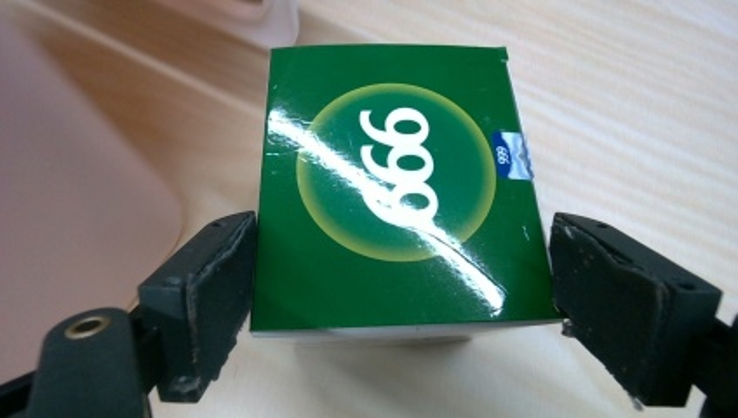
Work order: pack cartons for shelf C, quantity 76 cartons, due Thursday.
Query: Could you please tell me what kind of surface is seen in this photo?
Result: It is a pale surface with a light wood grain.
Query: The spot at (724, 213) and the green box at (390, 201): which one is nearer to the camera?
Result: the green box at (390, 201)
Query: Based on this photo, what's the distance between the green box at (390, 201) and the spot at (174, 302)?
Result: 5.4 centimetres
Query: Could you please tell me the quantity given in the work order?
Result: 76 cartons
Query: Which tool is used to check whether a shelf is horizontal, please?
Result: A spirit level
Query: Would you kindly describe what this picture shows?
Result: A shiny green box with white digits inside a yellow-edged circle sits between two black gripper fingers, above a pale wood-grain surface.
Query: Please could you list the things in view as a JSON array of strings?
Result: ["green box", "left black gripper finger", "right black gripper finger", "pale pinkish object at the left", "pale object at the top edge", "light wood-grain surface"]
